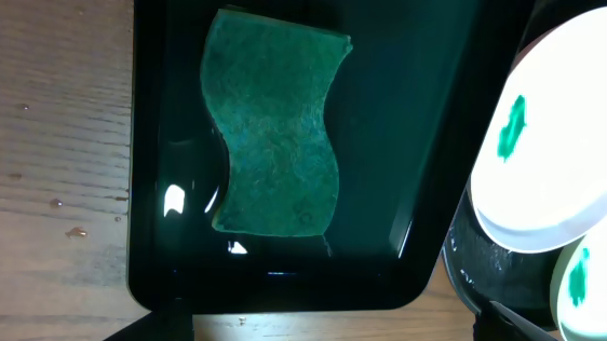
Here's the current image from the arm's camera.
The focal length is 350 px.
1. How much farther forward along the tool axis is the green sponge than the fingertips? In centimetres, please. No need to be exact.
Around 11 centimetres
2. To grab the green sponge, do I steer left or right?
Left
